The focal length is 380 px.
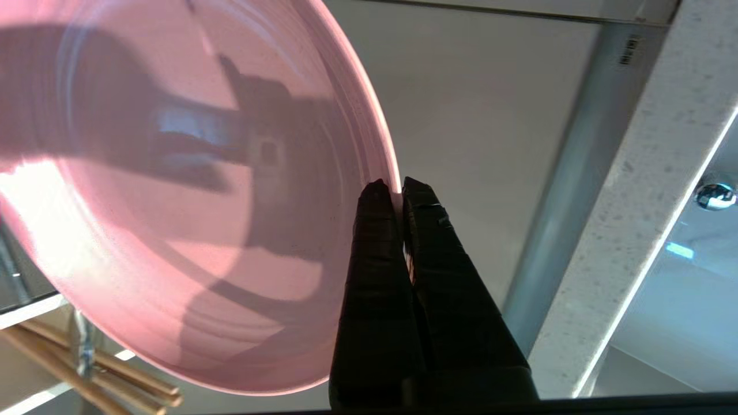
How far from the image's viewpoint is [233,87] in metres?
0.178

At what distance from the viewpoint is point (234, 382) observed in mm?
193

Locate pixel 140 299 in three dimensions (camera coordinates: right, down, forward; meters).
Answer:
(-0.133, 0.051, 0.219)

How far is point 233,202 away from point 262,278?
0.045m

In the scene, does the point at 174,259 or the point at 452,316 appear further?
the point at 174,259

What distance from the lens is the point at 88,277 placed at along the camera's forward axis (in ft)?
0.694

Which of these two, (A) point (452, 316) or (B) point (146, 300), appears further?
(B) point (146, 300)

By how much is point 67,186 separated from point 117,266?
2.02 inches

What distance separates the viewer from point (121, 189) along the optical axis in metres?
0.214

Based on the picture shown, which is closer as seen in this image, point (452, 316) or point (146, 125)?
point (452, 316)

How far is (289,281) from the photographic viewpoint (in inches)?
7.84

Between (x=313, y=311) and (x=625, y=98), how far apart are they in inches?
8.47

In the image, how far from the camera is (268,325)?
0.666 ft

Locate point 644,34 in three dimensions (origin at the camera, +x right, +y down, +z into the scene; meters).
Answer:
(0.152, -0.098, 0.206)

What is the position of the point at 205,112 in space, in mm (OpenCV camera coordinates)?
(-83, -51, 190)

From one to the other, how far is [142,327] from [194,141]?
0.110 meters

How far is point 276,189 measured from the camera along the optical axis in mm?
192

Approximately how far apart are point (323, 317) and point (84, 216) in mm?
150

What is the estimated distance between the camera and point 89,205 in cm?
21.3

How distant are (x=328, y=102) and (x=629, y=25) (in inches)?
7.18

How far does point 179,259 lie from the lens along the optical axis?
0.219 m
